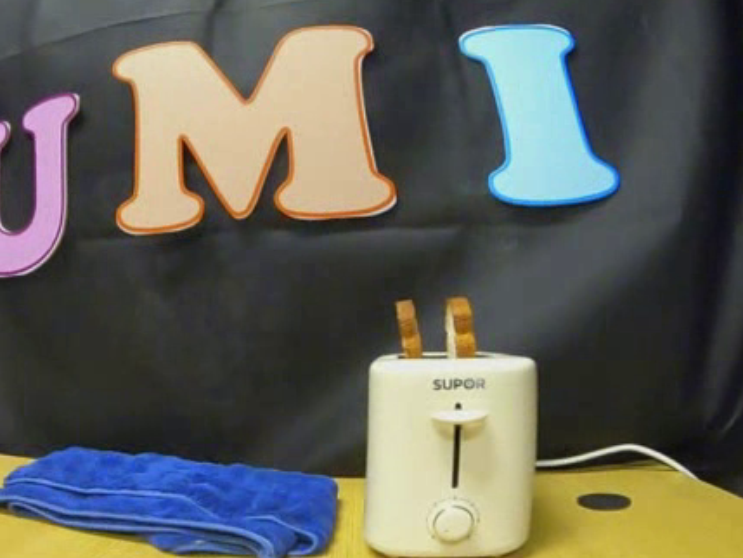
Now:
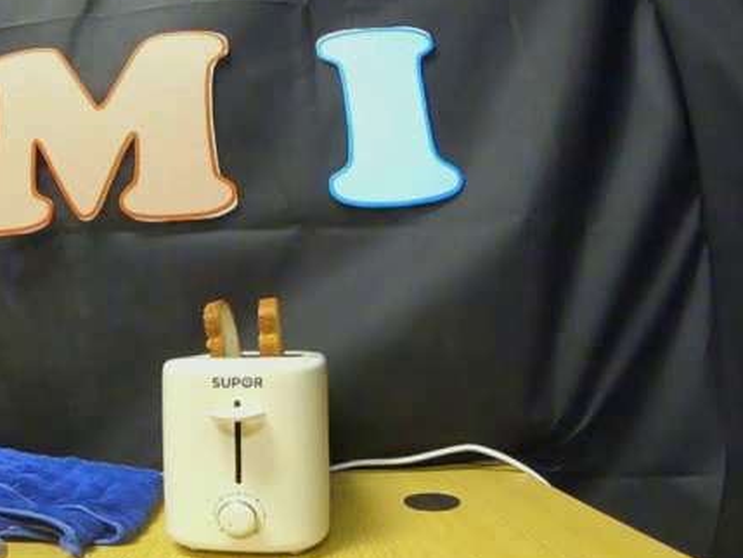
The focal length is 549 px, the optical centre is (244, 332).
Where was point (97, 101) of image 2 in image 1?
[244, 95]
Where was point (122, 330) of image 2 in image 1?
[277, 331]
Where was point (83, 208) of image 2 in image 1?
[236, 206]
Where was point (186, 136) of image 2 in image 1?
[339, 132]
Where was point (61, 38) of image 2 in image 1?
[196, 32]
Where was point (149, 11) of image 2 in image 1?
[284, 5]
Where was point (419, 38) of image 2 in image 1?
[560, 36]
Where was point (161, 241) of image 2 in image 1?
[319, 240]
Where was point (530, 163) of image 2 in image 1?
[680, 162]
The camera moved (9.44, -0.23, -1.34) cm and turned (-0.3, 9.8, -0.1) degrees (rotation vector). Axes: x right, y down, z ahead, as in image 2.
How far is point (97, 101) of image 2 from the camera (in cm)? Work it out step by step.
In image 1: (244, 95)
Lens distortion: too large to triangulate
Estimated depth ~ 74.5 cm
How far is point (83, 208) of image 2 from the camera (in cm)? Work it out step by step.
In image 1: (236, 206)
Lens distortion: too large to triangulate
Estimated depth ~ 75.0 cm
